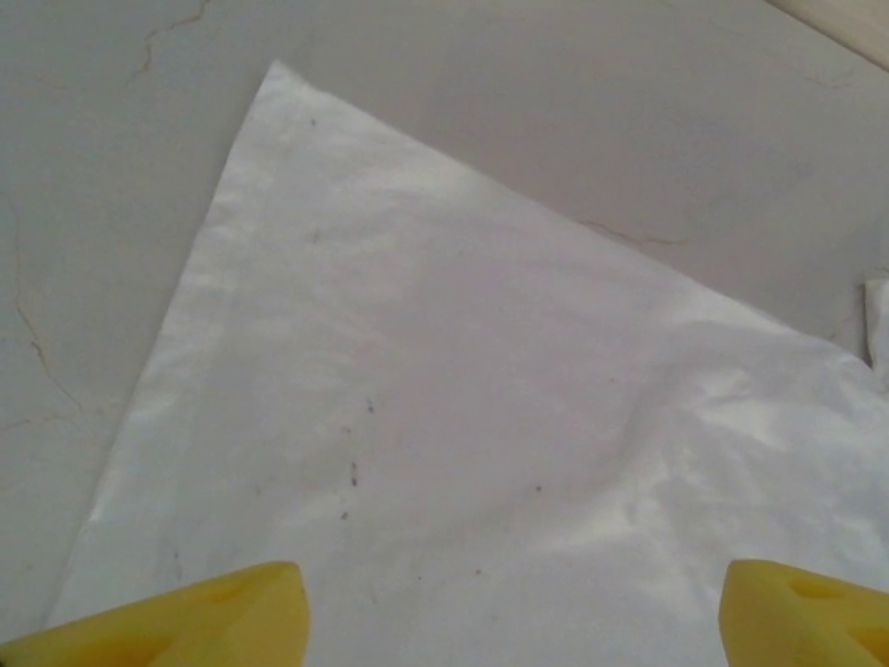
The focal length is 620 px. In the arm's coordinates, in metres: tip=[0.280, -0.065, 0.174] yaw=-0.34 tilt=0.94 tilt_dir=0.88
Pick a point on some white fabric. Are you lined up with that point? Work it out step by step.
White fabric: at (512, 438)
Where the gripper would land if lowered straight down: (334, 616)
Offset right in the image ~ 0.070 m
Offset up in the image ~ 0.075 m
Image right, in the arm's axes = (cos(yaw), sin(yaw)) = (cos(-0.34), sin(-0.34)) = (0.943, -0.333)
Image up, in the arm's axes = (-sin(yaw), cos(yaw)) = (0.333, 0.943)
Move = offset right * image right + offset up * image up = 0.070 * (0.943, -0.333) + 0.075 * (0.333, 0.943) = (0.091, 0.047) m
Target = tip + move = (0.280, -0.065) + (0.091, 0.047) = (0.371, -0.018) m
Length of the move = sqrt(0.091**2 + 0.047**2) = 0.102 m
Lined up (within 0.02 m)? 0.102 >= 0.02, so no
